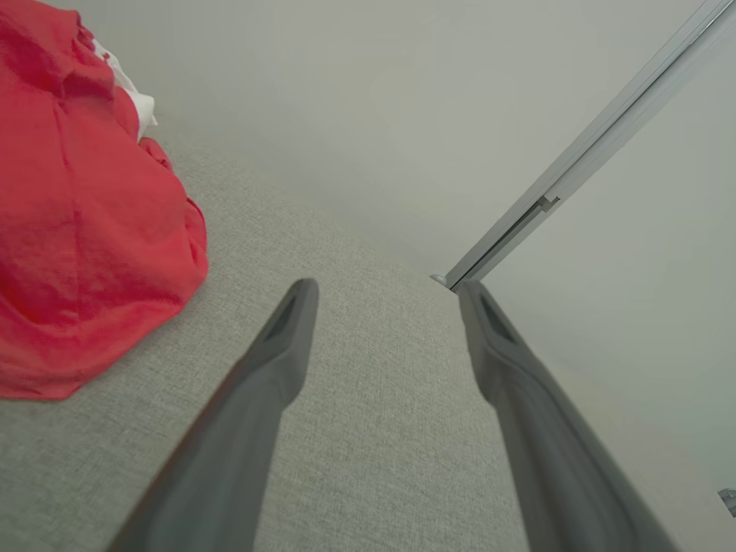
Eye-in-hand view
the garment seen at [41, 215] to pixel [506, 289] straight line ... 74.3cm
measured depth of pixel [203, 24] ... 61.0cm
distant one of pixel [506, 289], the garment seen at [41, 215] ... pixel [506, 289]
farther item, pixel [572, 342] vs pixel [204, 294] ... pixel [572, 342]
camera-to-pixel [544, 170] distance ... 63.0cm
pixel [215, 52]/pixel [583, 399] closer to camera ... pixel [583, 399]
pixel [215, 52] distance from pixel [204, 294] ... 56.6cm
